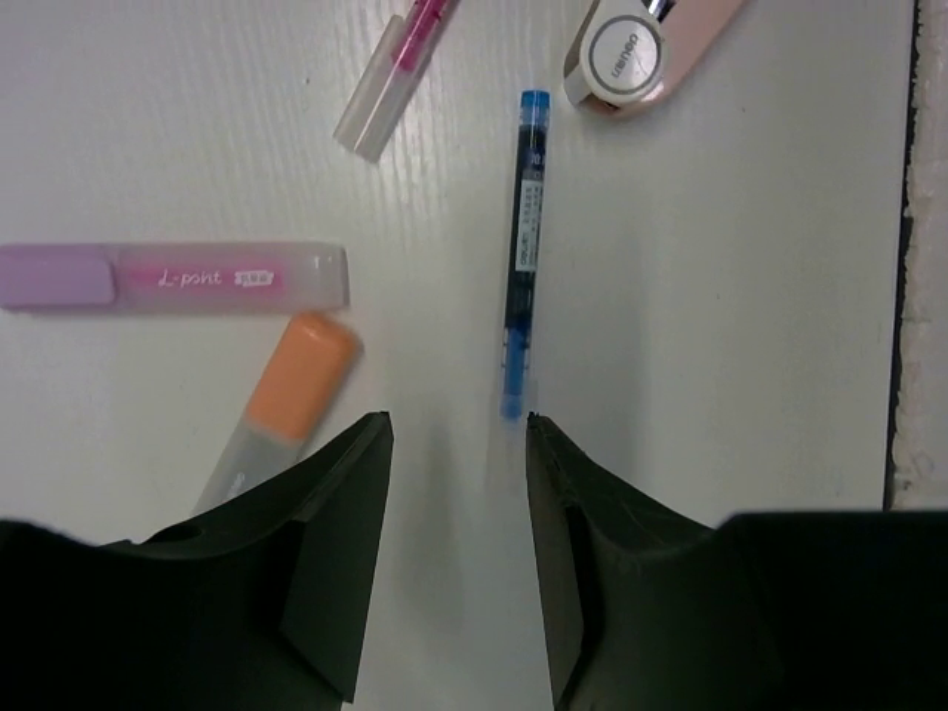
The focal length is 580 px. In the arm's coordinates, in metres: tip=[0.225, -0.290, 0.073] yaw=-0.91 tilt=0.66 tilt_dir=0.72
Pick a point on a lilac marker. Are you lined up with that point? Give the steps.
Lilac marker: at (282, 277)
Spot straight below the gripper: (468, 370)
Offset right in the image ≈ -0.060 m
Offset up in the image ≈ 0.035 m
Image right, in the arm's axes = (cos(yaw), sin(yaw)) = (cos(-0.91), sin(-0.91)) = (0.614, -0.790)
Image up, in the arm's axes = (-sin(yaw), cos(yaw)) = (0.790, 0.614)
Move = offset right * image right + offset up * image up = -0.060 * (0.614, -0.790) + 0.035 * (0.790, 0.614) = (-0.009, 0.069) m
Target = tip + move = (0.225, -0.290) + (-0.009, 0.069) = (0.216, -0.221) m
Length of the move = sqrt((-0.009)^2 + 0.069^2) = 0.070 m
Lined up (within 0.02 m)? 0.070 >= 0.02, so no
